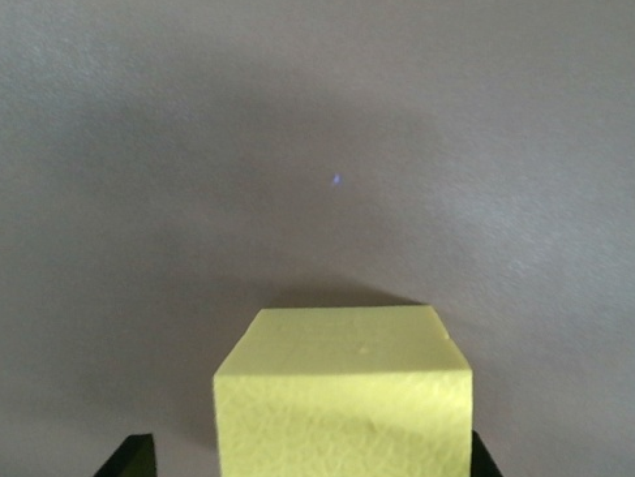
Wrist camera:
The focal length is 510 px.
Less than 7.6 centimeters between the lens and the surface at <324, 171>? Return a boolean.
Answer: false
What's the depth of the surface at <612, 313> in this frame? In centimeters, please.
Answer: It's about 16.5 centimeters away.
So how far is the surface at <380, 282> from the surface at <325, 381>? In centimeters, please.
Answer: Close to 6.3 centimeters.
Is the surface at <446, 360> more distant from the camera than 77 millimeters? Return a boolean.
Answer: true
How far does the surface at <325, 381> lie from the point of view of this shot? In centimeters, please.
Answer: Maybe 11.3 centimeters.
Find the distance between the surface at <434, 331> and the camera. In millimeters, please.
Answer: The camera is 142 millimeters from the surface at <434, 331>.
